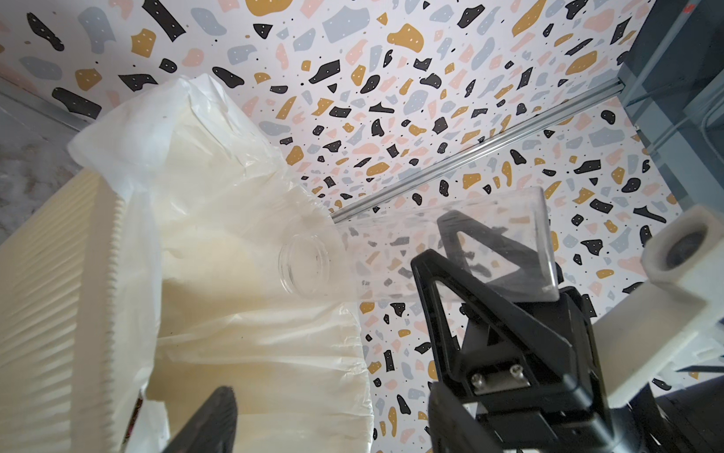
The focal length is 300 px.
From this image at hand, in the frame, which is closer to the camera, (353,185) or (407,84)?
(407,84)

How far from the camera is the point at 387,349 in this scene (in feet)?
2.798

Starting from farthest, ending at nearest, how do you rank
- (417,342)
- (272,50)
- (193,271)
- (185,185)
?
(417,342)
(272,50)
(193,271)
(185,185)

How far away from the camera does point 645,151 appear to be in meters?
0.792

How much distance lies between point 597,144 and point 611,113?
0.083 m

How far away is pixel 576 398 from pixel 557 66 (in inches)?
30.31

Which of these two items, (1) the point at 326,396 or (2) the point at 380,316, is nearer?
(1) the point at 326,396

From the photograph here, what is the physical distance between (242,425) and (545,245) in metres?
0.299

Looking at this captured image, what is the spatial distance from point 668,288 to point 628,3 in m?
0.711

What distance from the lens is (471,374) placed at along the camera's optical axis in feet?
0.507

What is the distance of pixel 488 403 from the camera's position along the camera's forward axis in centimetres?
15.1

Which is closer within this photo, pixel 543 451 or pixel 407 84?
pixel 543 451

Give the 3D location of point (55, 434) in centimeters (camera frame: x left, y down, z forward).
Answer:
(10.8, 6.8, 9.3)

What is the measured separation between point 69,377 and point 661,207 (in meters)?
1.035

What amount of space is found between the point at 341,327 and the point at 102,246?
0.779 ft

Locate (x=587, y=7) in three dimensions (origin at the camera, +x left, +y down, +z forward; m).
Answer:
(-0.399, -0.366, 0.583)

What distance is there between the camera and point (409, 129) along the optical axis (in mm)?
725

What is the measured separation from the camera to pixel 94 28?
0.325 metres

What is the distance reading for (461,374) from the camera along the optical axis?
0.156 metres

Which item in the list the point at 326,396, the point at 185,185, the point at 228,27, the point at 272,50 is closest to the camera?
the point at 185,185

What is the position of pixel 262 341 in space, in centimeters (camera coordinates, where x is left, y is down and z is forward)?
(11.2, 12.1, 32.1)

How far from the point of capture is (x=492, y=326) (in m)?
0.143

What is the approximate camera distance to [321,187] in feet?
2.693
